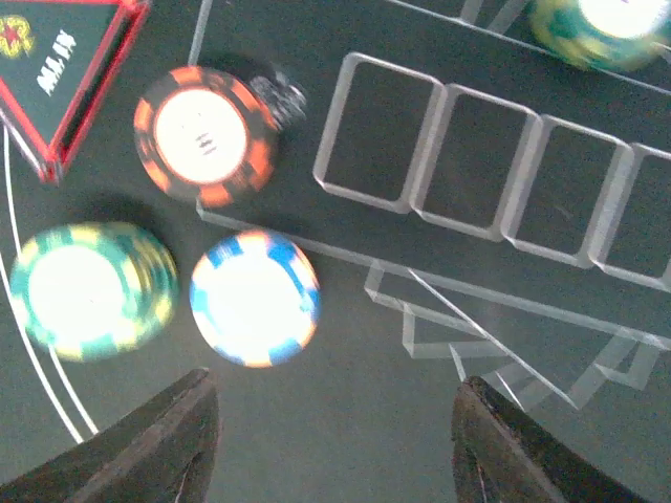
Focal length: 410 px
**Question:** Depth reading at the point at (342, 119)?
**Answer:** 14.0 cm

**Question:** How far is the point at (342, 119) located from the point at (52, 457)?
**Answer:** 16.2 cm

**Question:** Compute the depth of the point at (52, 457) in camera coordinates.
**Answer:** 15.0 cm

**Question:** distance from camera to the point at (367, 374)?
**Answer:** 15.2 cm

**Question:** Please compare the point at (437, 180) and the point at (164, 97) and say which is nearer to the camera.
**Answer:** The point at (164, 97)

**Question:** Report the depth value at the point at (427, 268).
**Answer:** 14.8 cm

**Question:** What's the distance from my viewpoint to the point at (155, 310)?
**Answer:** 13.5 cm

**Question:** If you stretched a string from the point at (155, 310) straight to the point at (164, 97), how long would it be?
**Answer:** 6.7 cm

